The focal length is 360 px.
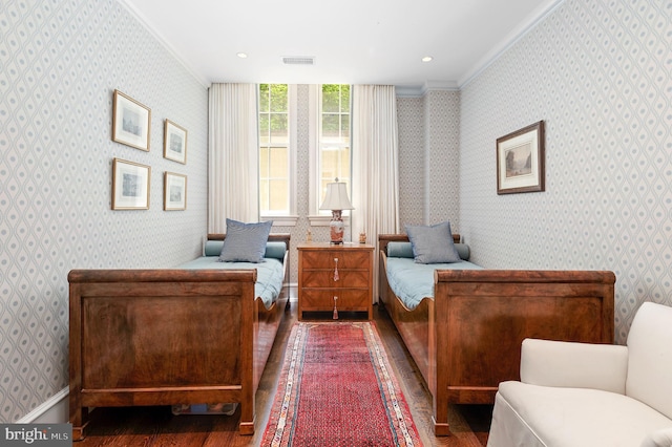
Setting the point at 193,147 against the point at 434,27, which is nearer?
the point at 434,27

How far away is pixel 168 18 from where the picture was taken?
288 centimetres

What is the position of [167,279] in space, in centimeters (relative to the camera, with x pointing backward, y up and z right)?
(-178, -27, -82)

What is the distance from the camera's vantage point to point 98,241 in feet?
7.41

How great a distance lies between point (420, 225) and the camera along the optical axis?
14.5ft

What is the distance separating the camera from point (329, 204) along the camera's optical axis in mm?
4012

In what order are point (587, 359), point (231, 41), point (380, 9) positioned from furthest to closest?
point (231, 41)
point (380, 9)
point (587, 359)

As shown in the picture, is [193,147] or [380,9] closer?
[380,9]

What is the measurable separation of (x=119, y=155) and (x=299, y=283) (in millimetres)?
1981

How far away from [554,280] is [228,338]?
1.65 metres

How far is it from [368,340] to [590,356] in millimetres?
1880

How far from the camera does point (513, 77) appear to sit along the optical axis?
312cm

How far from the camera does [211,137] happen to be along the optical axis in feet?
14.2

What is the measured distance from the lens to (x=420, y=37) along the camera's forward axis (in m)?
3.21

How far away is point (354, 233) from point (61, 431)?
3196 millimetres

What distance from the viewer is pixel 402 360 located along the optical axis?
9.03 feet

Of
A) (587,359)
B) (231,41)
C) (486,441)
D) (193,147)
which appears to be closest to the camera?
(587,359)

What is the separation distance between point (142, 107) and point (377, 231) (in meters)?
2.74

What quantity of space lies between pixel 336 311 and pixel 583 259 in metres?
2.22

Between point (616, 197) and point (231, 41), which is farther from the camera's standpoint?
point (231, 41)

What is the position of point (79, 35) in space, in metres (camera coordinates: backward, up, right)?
(-2.09, 1.09, -1.48)

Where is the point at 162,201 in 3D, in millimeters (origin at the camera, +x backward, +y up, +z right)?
(-3191, 189, -1528)

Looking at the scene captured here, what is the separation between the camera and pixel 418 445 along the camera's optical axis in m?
1.73
